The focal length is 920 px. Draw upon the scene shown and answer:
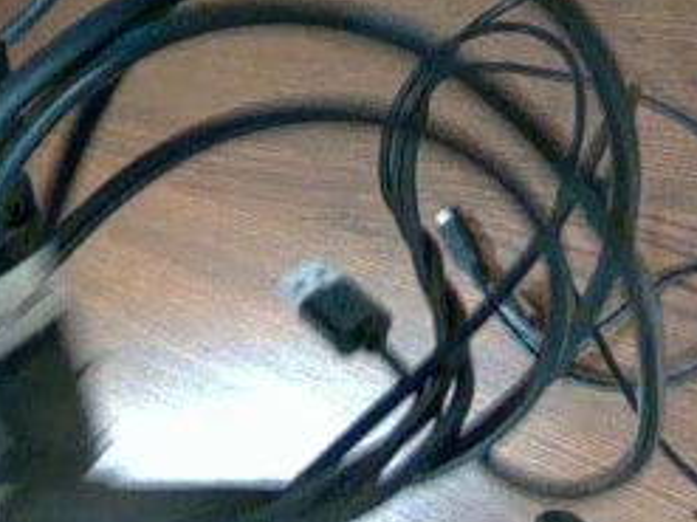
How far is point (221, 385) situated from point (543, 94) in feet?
0.82

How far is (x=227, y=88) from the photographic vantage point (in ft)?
1.75

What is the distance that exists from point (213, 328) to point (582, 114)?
0.25 meters

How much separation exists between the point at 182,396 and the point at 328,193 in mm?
167

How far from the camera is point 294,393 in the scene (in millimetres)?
494

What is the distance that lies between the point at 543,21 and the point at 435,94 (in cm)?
6.1

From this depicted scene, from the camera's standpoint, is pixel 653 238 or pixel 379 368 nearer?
pixel 653 238

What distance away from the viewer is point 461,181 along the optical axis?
42.9cm

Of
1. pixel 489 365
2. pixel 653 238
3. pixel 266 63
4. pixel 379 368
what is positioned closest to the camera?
pixel 653 238

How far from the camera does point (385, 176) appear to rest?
0.46m

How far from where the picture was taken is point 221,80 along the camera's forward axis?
0.54 meters

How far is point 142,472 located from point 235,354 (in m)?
0.12

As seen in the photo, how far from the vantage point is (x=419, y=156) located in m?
0.44

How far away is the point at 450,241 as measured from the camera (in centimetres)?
43.2

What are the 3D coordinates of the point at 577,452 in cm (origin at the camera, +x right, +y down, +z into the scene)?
(9.2, 7.8, 39.2)

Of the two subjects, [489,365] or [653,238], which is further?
[489,365]

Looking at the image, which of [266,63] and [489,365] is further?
[266,63]

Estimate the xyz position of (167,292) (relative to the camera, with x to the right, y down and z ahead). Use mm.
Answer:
(-114, 19, 566)

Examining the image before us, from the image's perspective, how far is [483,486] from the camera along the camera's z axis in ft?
1.38

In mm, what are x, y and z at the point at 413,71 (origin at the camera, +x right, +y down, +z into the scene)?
(30, -92, 444)

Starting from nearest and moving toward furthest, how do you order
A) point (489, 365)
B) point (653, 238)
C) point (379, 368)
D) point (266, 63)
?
point (653, 238) < point (489, 365) < point (379, 368) < point (266, 63)

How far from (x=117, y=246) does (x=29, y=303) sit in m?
0.49

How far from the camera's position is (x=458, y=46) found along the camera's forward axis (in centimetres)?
42.9
